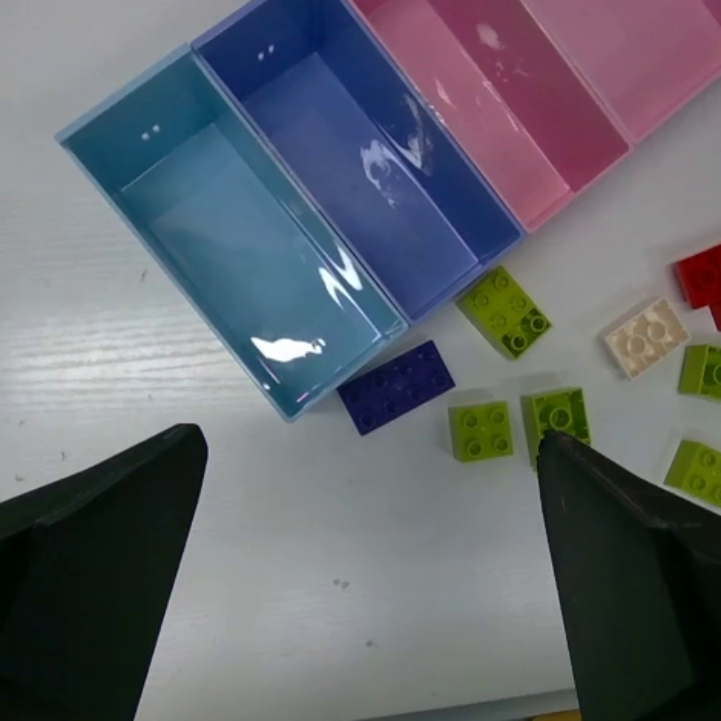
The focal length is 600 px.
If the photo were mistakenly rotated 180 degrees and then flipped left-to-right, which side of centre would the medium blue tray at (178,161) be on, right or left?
left
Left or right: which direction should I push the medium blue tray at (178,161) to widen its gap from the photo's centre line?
left
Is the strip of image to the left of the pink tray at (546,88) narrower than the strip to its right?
no
